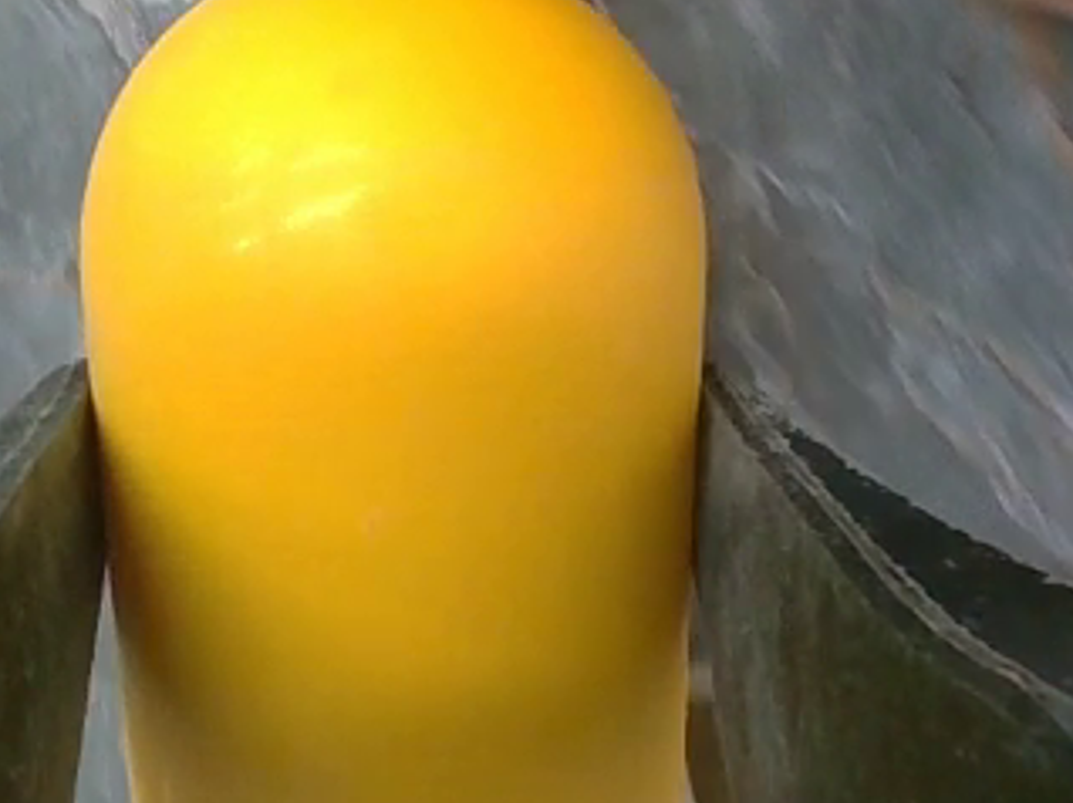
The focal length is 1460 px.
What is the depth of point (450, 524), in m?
0.120
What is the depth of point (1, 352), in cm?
18.6
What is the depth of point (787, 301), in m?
0.177
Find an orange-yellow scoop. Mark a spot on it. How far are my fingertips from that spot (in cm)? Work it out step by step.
Where the fingertips would meet: pixel (402, 405), depth: about 14.9 cm
Orange-yellow scoop: pixel (393, 227), depth: about 11.7 cm
Ahead = object depth - fingertip depth = 11.7 - 14.9 = -3.2 cm
Right of the fingertips: about 0.0 cm
Down from the fingertips: about -1.8 cm
Total distance = sqrt(ahead^2 + right^2 + down^2) = sqrt((-3.2)^2 + 0.0^2 + (-1.8)^2) = 3.7 cm
